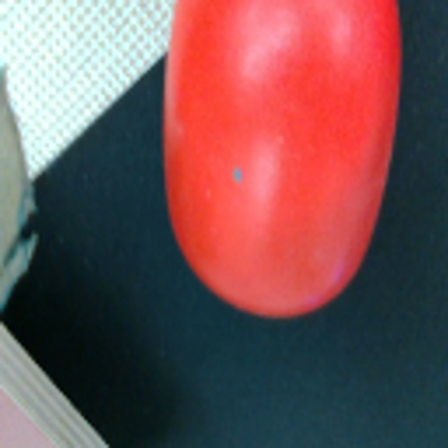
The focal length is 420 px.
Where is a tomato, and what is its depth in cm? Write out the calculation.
Pixel: (281, 148)
Endpoints: (166, 159), (386, 159)
Apparent size = 386 − 166 = 220 px
Physical size ≈ 4.7 cm
Distance from the camera = focal length × physical size / apparent size = 420 × 4.7 / 220 = 9.0 cm
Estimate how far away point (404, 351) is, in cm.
16.1
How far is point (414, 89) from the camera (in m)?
0.12
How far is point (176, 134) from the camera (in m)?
0.09
